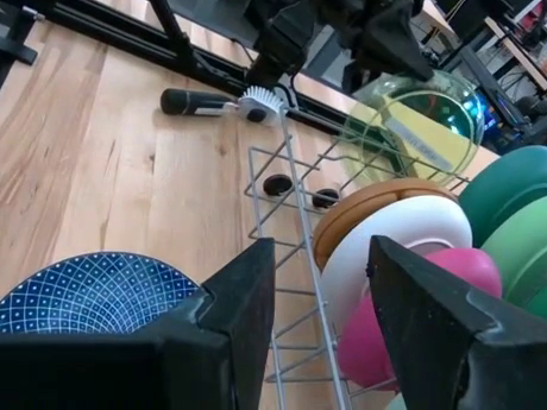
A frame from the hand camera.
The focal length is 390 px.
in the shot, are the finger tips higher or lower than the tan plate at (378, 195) lower
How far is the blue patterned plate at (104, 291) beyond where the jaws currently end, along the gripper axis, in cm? about 21.1 cm
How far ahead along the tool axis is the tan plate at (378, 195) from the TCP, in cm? about 28.2 cm
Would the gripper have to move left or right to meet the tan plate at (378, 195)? right
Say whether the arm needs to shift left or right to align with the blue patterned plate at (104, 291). left
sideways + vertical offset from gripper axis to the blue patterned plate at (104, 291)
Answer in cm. left by 18.3 cm; down by 15.8 cm
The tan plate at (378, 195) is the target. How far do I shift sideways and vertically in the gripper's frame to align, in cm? right by 8.6 cm; down by 8.8 cm
